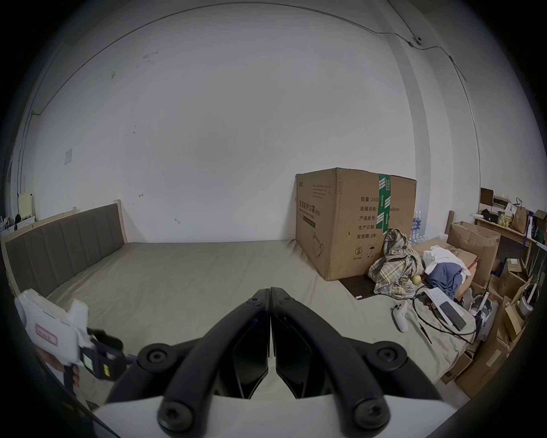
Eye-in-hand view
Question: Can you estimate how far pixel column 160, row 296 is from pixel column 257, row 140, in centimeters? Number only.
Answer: 109.5

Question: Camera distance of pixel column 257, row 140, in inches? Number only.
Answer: 41.9

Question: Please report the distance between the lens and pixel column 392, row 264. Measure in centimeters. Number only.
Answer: 54.2

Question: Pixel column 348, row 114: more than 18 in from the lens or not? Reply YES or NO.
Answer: YES

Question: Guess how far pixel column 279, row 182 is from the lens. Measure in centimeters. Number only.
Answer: 115.3

